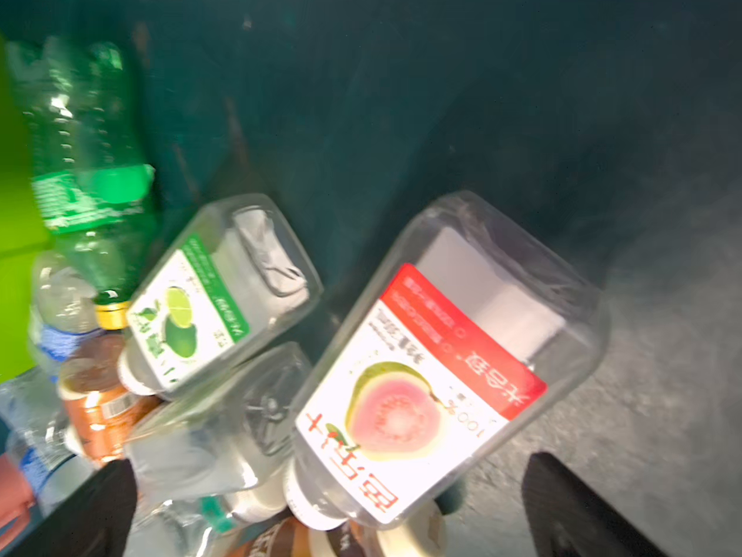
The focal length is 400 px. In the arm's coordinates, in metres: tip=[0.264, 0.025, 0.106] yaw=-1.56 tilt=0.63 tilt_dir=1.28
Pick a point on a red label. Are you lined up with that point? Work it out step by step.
Red label: at (497, 376)
Where the gripper would land if it went straight down: (396, 378)
Error right in the picture ≈ 0.030 m
Error up in the picture ≈ 0.011 m
Picture right, in the arm's axes = (cos(yaw), sin(yaw)) = (cos(-1.56), sin(-1.56)) = (0.011, -1.000)
Picture up, in the arm's axes = (-sin(yaw), cos(yaw)) = (1.000, 0.011)
Move = error right × picture right + error up × picture up = 0.030 × (0.011, -1.000) + 0.011 × (1.000, 0.011) = (0.011, -0.030) m
Goal = tip + move = (0.264, 0.025) + (0.011, -0.030) = (0.275, -0.005) m
Length of the move = √(0.011² + (-0.030)²) = 0.032 m
Lined up (within 0.02 m)? 0.032 ≥ 0.02, so no
